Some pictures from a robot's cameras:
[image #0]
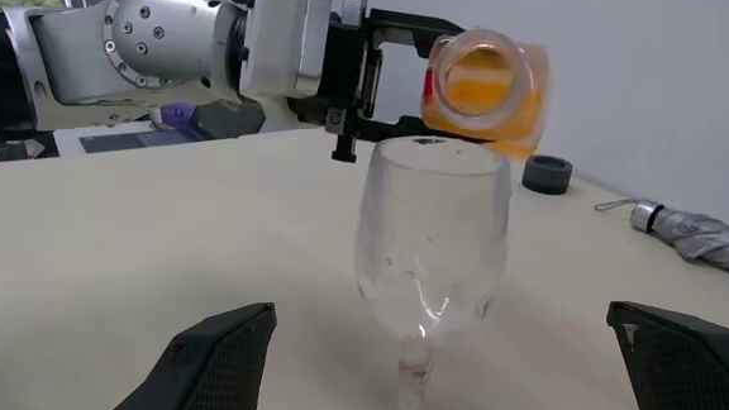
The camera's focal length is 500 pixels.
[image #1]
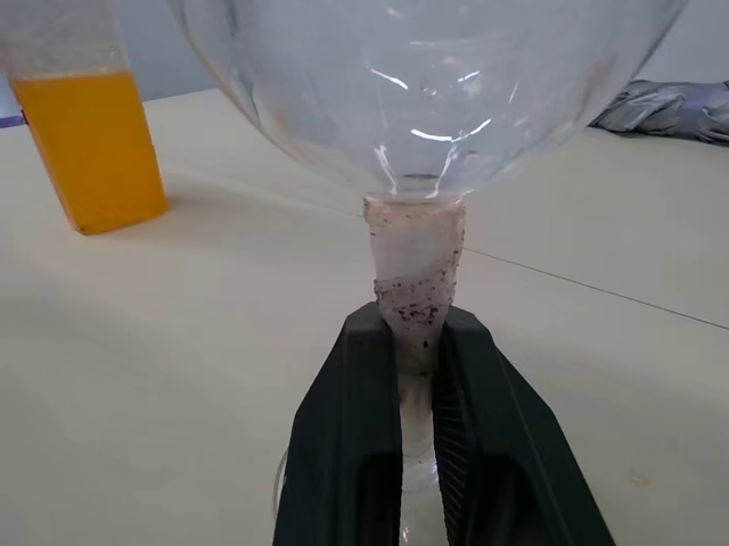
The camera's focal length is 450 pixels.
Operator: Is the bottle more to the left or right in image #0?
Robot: right
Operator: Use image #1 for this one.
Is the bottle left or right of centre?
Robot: left
